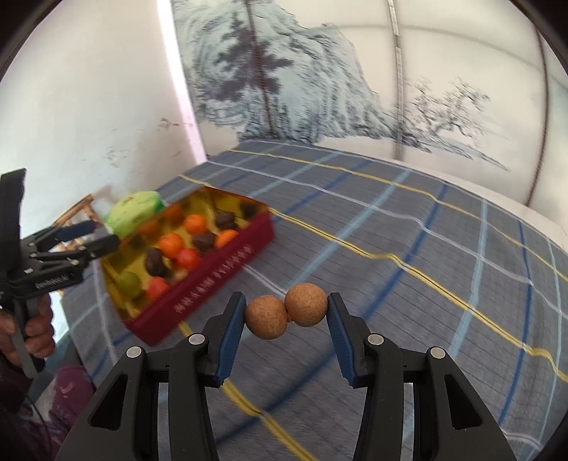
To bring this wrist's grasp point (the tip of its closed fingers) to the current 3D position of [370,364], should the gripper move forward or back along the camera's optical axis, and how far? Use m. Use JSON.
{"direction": "back", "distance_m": 0.063}

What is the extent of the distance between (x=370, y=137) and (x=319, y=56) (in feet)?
1.07

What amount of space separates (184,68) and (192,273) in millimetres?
1138

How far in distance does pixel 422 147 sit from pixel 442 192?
271 mm

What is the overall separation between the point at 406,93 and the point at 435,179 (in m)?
0.30

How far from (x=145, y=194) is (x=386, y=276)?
0.48 meters

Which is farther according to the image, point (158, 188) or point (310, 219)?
point (158, 188)

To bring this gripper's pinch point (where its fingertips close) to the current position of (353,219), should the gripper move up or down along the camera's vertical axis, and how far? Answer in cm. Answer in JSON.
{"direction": "up", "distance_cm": 6.9}

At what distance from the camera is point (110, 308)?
242mm

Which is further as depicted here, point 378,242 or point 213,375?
point 378,242

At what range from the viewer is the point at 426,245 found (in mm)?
264

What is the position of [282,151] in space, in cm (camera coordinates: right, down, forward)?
(-0.6, -27.1, 63.1)

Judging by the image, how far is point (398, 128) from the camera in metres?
0.56

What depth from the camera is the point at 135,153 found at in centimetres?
85.7

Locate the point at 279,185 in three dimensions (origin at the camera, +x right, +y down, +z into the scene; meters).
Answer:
(-0.012, -0.116, 0.453)

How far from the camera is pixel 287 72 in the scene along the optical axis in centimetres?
60.6

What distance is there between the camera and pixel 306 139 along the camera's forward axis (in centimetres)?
76.3

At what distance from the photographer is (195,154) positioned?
1.14 m

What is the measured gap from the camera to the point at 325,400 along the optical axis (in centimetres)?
14.7

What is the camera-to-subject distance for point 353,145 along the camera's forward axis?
2.226 feet

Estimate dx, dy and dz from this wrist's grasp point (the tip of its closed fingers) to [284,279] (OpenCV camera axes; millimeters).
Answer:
(-1, 11, 129)

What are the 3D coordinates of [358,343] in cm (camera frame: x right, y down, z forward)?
(2.9, 4.1, 7.7)

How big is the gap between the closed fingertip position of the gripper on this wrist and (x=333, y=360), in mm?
98

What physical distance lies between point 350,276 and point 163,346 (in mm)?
232

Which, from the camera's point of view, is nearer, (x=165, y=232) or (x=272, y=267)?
(x=272, y=267)

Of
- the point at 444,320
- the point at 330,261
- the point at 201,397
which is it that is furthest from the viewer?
the point at 330,261

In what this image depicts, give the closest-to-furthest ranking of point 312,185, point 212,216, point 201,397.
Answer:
point 201,397, point 212,216, point 312,185
